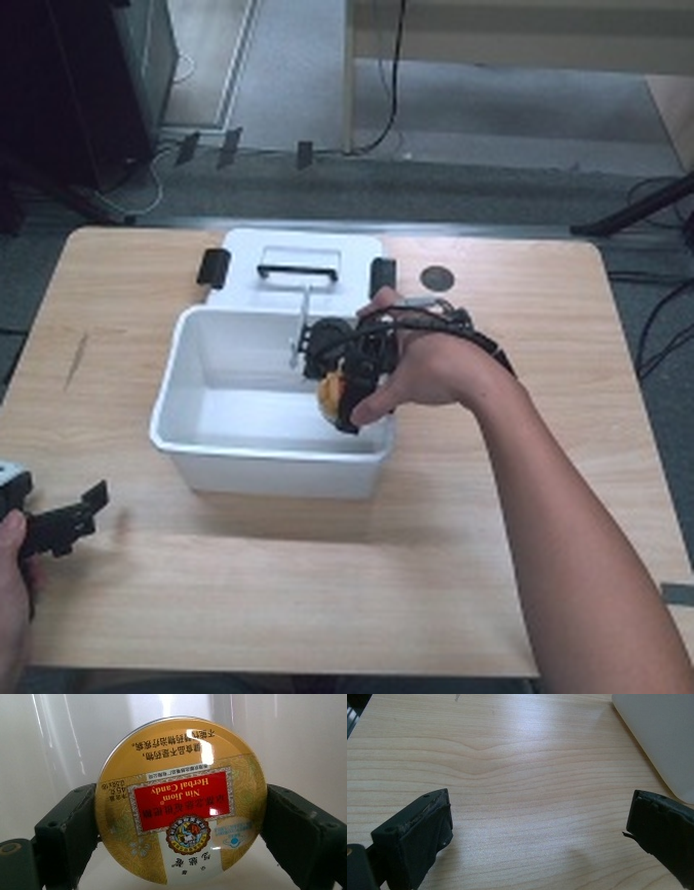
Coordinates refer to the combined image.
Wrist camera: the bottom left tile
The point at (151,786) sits 82 mm from the camera.
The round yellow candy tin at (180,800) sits 85 mm from the camera.
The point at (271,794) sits 90 mm from the camera.
